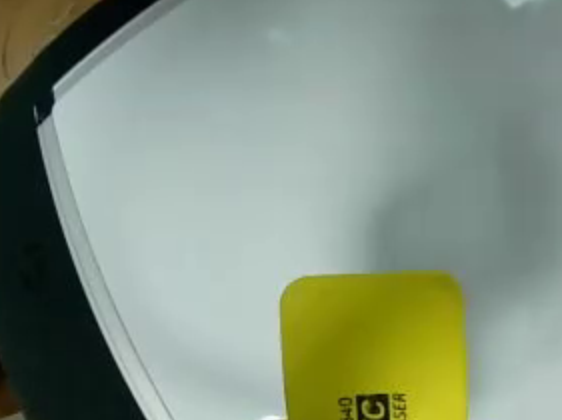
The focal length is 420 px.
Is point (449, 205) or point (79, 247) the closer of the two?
point (449, 205)

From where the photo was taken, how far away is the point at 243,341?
0.21 metres

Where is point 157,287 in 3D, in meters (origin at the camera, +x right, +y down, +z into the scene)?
(-0.070, 0.041, 0.226)

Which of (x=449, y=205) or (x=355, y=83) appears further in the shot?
(x=355, y=83)

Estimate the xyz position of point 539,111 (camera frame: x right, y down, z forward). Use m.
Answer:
(0.128, -0.054, 0.182)

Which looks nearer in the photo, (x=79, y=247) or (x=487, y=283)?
(x=487, y=283)

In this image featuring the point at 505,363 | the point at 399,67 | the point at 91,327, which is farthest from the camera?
the point at 91,327

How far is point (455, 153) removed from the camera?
192 millimetres

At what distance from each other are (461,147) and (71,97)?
0.26m

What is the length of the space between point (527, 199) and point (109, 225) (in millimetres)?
231

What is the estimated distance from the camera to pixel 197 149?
0.23m

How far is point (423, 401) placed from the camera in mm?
90

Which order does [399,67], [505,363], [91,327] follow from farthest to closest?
1. [91,327]
2. [399,67]
3. [505,363]

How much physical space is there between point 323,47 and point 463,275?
0.462 ft

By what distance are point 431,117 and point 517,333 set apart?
11.5 cm

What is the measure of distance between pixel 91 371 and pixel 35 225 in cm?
10.7

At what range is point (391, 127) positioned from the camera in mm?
202

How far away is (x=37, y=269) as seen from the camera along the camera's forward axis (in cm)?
25.9

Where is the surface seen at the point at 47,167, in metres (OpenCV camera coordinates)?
(-0.167, -0.033, 0.264)

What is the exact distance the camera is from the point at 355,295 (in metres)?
0.10

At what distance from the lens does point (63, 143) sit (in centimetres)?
26.3

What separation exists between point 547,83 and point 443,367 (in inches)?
6.76

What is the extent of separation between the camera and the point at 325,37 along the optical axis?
0.22 meters
